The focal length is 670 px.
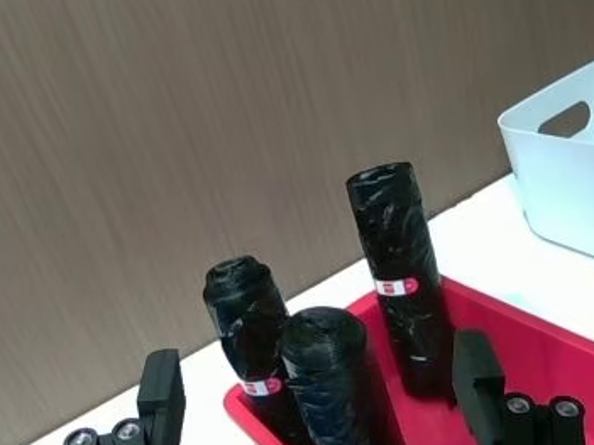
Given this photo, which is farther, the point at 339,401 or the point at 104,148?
the point at 104,148

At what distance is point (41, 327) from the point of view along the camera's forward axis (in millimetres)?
554

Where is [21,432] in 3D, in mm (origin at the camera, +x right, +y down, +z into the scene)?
(-229, 173, 572)

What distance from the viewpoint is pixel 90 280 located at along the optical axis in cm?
56.1

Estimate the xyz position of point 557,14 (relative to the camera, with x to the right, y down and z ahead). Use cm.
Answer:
(28.5, -22.7, 70.8)

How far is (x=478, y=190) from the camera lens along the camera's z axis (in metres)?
0.728

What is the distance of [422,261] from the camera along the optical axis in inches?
17.62

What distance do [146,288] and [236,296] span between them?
223 mm

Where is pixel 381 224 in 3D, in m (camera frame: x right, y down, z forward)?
(0.054, 0.000, 0.430)

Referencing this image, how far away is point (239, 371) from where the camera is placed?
405 mm

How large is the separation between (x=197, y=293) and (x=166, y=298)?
28 millimetres

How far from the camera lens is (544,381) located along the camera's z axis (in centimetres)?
43.3

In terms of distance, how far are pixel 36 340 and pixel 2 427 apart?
7.6cm

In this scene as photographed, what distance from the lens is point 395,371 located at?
1.655 feet

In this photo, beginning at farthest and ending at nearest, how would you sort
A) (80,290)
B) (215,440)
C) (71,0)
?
(80,290)
(215,440)
(71,0)

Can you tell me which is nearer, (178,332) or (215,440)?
(215,440)

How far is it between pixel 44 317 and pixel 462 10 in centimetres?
48.1

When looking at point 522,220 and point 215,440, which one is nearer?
point 215,440

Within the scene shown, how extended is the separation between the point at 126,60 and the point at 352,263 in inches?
11.88

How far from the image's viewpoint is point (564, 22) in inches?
28.15

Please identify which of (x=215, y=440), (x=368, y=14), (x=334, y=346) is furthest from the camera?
(x=368, y=14)

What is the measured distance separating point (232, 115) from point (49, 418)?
299 millimetres

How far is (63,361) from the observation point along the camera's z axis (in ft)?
1.874
